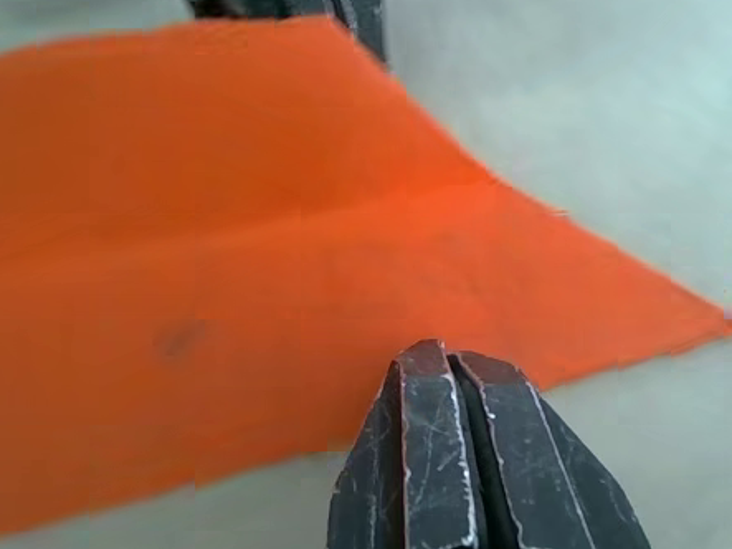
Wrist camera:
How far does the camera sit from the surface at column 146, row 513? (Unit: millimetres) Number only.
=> 93
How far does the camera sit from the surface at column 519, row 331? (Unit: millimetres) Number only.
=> 104
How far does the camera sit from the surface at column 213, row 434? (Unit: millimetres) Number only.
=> 96
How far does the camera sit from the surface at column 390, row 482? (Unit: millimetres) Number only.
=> 65
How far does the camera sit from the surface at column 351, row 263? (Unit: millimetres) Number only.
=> 110
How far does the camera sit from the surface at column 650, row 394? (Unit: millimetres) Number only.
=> 104
